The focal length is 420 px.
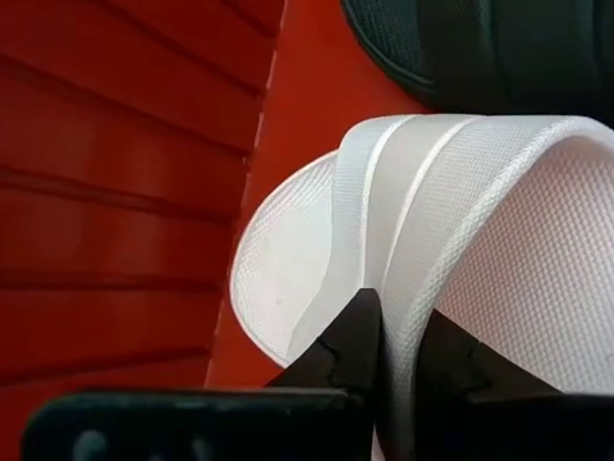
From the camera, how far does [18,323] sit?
0.150 m

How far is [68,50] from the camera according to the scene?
5.82 inches

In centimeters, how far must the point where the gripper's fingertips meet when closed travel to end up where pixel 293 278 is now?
6.4

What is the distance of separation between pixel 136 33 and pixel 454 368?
16.5 centimetres

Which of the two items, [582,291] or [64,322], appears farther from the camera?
[64,322]

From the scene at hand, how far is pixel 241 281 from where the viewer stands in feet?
0.584

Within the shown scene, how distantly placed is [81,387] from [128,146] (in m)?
0.096

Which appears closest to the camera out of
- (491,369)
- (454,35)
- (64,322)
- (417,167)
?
(491,369)

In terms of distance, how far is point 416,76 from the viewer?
143 mm

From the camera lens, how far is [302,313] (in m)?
0.165

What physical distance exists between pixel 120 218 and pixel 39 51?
0.203 feet

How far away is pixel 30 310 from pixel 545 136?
6.59 inches

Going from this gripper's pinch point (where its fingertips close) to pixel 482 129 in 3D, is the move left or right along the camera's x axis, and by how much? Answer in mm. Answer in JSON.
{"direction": "right", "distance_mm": 18}

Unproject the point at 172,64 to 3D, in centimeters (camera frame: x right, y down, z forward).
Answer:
(-5.5, -6.9, 17.7)

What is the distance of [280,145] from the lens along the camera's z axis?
20.5 cm

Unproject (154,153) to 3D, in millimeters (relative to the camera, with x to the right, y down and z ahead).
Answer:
(-62, -32, 177)

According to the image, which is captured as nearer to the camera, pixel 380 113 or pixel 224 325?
pixel 380 113

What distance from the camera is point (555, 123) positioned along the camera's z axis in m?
0.081

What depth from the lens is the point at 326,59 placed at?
0.635ft

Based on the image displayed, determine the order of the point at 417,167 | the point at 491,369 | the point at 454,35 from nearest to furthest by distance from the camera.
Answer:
the point at 491,369
the point at 417,167
the point at 454,35

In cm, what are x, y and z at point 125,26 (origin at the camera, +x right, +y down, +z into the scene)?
(-6.7, -7.6, 16.1)

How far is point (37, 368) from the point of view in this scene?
0.156 meters

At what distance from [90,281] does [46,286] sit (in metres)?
0.014

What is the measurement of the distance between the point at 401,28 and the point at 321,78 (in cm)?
6.1

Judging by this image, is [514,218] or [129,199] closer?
[514,218]

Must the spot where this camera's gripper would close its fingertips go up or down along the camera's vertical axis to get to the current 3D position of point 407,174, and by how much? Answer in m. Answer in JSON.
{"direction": "up", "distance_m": 0.034}

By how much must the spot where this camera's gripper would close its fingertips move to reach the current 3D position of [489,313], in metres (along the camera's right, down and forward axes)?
(0.035, 0.005, 0.014)
